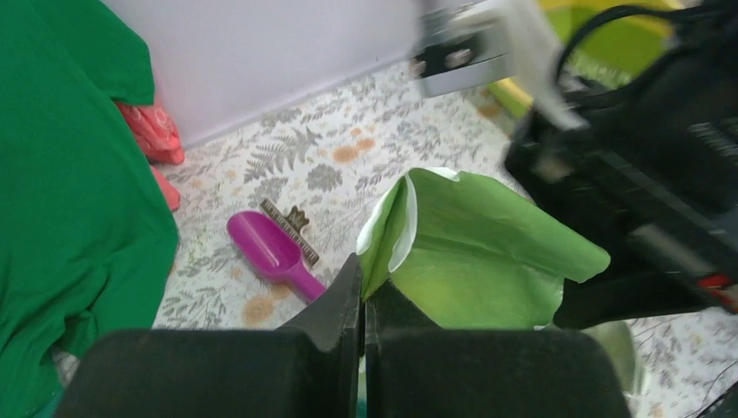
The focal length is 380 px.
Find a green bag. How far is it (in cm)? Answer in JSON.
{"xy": [478, 256], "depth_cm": 16.2}
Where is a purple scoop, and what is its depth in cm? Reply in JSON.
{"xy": [270, 248], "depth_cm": 47.5}
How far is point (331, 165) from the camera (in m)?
0.612
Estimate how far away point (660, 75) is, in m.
0.121
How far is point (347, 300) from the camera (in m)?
0.095
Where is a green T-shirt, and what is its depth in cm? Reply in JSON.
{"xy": [88, 228], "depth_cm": 49.7}
